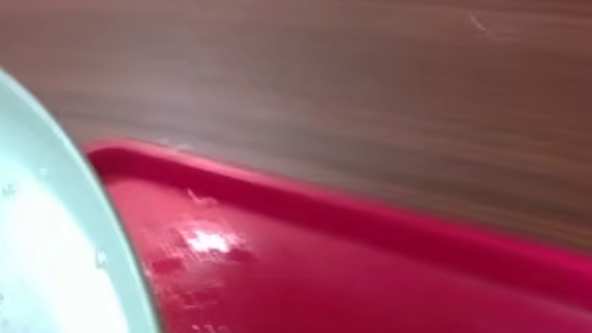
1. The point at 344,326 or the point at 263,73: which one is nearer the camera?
Going with the point at 344,326.
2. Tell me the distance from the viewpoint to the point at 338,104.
24.2 centimeters from the camera.
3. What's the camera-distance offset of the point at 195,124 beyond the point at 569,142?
I'd say 4.9 centimeters.
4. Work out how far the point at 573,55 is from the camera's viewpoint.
Its depth is about 21.9 centimeters.
